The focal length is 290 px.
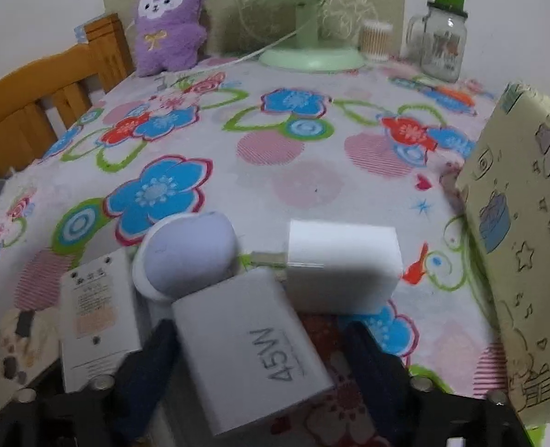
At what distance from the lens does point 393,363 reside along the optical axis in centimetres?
7.9

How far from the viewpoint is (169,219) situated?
0.490ft

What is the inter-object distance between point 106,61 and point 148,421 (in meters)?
0.625

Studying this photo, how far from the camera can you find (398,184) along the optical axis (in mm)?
188

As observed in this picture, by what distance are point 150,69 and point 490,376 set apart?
576 millimetres

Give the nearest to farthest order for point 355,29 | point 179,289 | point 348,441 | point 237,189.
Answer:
point 348,441 < point 179,289 < point 237,189 < point 355,29

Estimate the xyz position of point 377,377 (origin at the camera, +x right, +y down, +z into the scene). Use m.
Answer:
(0.032, 0.046, 0.074)

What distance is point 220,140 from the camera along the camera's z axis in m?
0.236

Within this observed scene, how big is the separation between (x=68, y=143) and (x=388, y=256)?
0.367m

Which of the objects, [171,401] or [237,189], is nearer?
[171,401]

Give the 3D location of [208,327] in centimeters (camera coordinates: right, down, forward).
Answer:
(-2.4, 3.8, 9.7)

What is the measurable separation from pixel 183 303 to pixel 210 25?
0.553 metres

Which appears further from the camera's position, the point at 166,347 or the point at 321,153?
the point at 321,153

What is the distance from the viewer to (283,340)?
93 millimetres

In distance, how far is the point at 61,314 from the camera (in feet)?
0.351

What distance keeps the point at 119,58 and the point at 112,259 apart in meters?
0.531

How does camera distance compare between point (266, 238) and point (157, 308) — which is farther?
point (266, 238)

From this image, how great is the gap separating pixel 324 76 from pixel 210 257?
12.86 inches

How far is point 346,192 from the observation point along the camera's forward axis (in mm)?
183

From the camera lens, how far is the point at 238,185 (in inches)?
7.52

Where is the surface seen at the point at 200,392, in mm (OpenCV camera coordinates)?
(-25, 57, 82)

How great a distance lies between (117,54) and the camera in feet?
1.435

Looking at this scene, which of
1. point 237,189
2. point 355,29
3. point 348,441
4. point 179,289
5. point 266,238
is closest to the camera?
point 348,441
